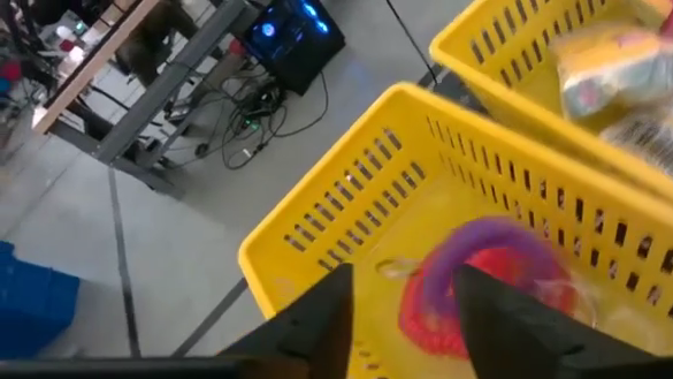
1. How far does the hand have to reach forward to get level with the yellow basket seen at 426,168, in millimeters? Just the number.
94
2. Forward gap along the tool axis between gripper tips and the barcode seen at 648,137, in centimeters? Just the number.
2.4
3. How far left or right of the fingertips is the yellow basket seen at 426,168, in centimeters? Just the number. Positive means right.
1.8
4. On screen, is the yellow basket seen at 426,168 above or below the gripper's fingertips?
above
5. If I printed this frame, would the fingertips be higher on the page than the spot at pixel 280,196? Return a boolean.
false
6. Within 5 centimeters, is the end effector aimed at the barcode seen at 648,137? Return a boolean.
false
